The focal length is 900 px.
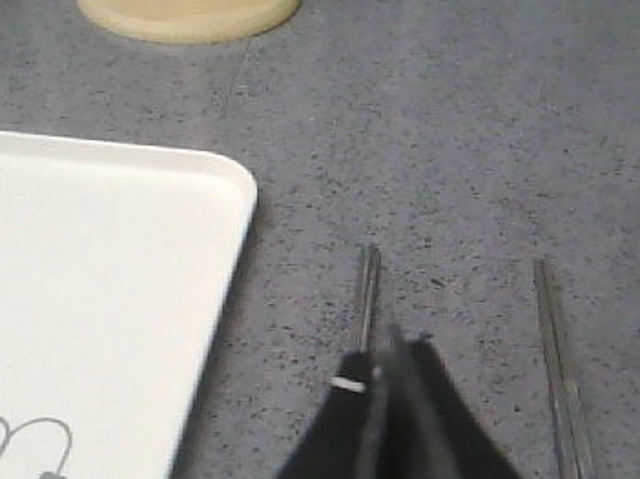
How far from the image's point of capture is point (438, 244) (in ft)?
1.38

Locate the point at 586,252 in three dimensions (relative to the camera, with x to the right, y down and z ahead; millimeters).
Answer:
(126, 6, 419)

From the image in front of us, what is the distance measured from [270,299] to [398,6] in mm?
308

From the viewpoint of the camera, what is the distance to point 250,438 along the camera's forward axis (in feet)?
1.10

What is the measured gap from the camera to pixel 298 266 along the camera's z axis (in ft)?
1.34

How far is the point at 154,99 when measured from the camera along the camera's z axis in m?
0.51

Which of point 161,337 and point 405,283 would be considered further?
point 405,283

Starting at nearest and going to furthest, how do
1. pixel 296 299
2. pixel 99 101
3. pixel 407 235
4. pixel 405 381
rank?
pixel 405 381 → pixel 296 299 → pixel 407 235 → pixel 99 101

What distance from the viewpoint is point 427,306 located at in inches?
15.35

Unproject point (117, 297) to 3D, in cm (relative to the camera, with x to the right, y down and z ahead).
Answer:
(-8.5, 2.4, 38.7)

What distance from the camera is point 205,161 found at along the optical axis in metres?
0.45

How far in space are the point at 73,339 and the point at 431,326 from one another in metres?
0.14

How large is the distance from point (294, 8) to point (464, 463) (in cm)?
55.3

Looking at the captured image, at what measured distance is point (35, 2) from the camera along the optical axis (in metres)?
0.60

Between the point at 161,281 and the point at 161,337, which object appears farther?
the point at 161,281

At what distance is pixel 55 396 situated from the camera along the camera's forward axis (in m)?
0.35

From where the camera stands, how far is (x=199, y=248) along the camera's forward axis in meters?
0.41

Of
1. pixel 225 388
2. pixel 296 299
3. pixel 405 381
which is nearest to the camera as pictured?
pixel 405 381

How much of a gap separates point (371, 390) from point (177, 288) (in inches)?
11.75

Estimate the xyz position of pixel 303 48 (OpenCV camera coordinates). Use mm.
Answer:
(-11, -122, 569)

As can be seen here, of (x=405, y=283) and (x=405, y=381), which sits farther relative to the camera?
(x=405, y=283)

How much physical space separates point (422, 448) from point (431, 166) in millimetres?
389

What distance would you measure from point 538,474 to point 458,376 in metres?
0.05
